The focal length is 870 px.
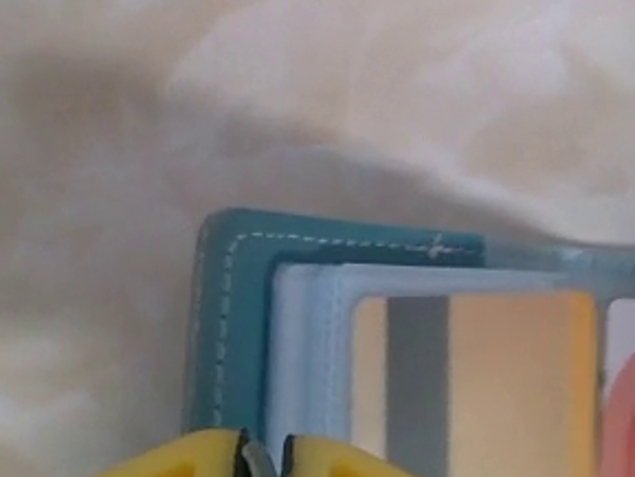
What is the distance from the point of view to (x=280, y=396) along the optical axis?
0.475 ft

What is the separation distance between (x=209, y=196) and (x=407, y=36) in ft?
0.156

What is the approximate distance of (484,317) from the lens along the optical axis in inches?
5.82

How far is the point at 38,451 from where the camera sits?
0.486 feet

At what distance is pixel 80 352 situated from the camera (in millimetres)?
149

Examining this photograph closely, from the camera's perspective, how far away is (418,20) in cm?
16.1

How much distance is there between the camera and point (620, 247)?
173mm

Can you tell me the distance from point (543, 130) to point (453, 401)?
56 mm

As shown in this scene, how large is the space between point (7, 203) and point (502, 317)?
0.281 feet

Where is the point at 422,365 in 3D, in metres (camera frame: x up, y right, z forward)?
(-0.020, 0.017, 0.144)

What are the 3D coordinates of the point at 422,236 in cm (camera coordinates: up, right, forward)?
(0.1, 1.9, 16.2)

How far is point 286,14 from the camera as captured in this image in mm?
155

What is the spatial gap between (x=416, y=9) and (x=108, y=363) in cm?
8.5

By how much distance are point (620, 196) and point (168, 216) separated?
0.088m

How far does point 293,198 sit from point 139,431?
0.049 metres

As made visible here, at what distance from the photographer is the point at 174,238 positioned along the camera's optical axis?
0.498ft

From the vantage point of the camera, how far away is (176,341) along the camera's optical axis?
153mm

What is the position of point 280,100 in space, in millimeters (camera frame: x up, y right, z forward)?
(25, -7, 155)
